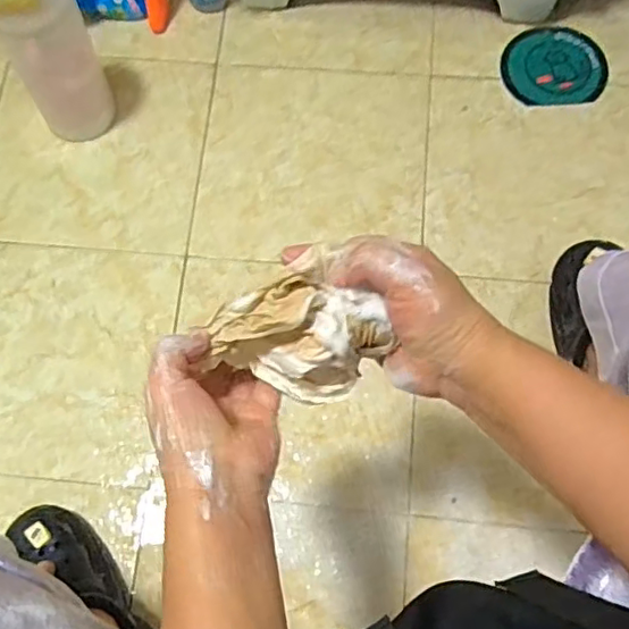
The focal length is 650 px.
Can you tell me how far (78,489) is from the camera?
788 mm

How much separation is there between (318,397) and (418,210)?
542 millimetres

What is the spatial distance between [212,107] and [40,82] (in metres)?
0.233

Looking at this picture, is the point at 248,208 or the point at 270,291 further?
the point at 248,208

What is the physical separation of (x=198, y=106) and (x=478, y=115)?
397 millimetres

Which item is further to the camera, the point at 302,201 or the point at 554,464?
the point at 302,201

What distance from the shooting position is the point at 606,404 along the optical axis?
327mm

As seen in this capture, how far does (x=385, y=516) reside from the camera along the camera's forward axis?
0.757 meters

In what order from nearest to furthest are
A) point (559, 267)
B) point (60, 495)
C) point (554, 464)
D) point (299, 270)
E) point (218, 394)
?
point (554, 464) → point (299, 270) → point (218, 394) → point (60, 495) → point (559, 267)

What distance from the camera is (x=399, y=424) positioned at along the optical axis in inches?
31.83

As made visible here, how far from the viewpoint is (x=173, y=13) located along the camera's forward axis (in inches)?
39.63

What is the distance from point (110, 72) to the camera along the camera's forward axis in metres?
0.968

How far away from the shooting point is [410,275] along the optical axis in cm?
35.5

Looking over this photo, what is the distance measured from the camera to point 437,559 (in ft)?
2.428

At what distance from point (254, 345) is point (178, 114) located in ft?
2.075

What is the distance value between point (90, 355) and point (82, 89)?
0.336m

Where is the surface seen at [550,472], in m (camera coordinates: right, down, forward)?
(0.121, 0.082, 0.334)

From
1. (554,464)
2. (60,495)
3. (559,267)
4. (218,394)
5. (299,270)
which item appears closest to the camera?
(554,464)

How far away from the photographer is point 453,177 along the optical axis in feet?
3.044

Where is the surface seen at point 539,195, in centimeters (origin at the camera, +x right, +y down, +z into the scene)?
(29.9, -15.5, 90.4)

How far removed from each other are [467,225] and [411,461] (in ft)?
1.060

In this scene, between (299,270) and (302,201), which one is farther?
(302,201)

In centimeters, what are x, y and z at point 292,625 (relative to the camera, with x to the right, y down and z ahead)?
(-2.5, 35.7, 71.8)
